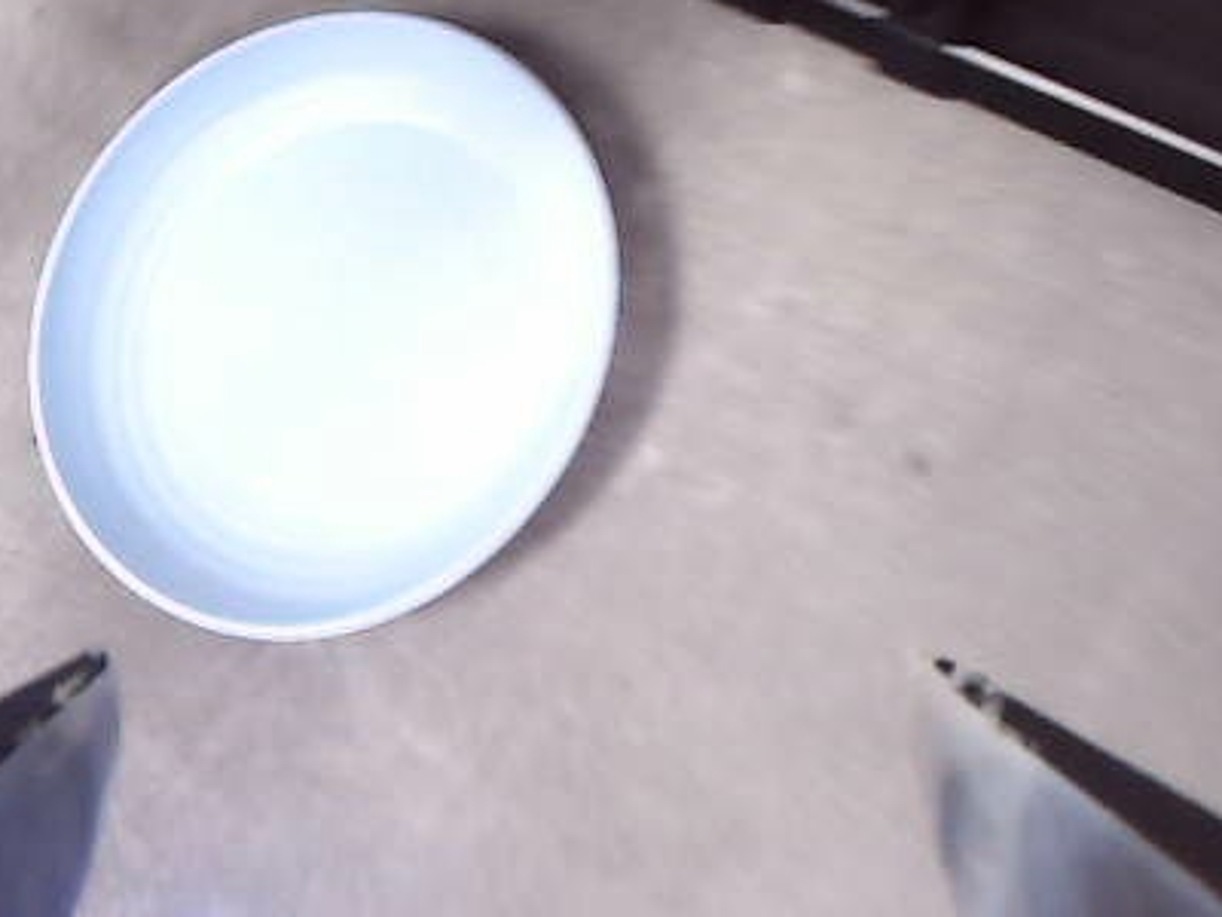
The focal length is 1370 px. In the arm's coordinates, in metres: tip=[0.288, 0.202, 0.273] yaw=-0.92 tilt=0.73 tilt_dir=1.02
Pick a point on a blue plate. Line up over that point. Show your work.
Blue plate: at (325, 322)
Spot straight below the gripper: (826, 793)
Error right in the image ≈ -0.150 m
Error up in the image ≈ 0.146 m
Image right, in the arm's axes = (cos(yaw), sin(yaw)) = (cos(-0.92), sin(-0.92)) = (0.606, -0.796)
Image up, in the arm's axes = (-sin(yaw), cos(yaw)) = (0.796, 0.606)
Move = error right · image right + error up · image up = -0.150 · (0.606, -0.796) + 0.146 · (0.796, 0.606) = (0.025, 0.208) m
Target = tip + move = (0.288, 0.202) + (0.025, 0.208) = (0.313, 0.410) m
Length of the move = √(0.025² + 0.208²) = 0.209 m
Lined up already (within 0.02 m)? 0.209 ≥ 0.02, so no
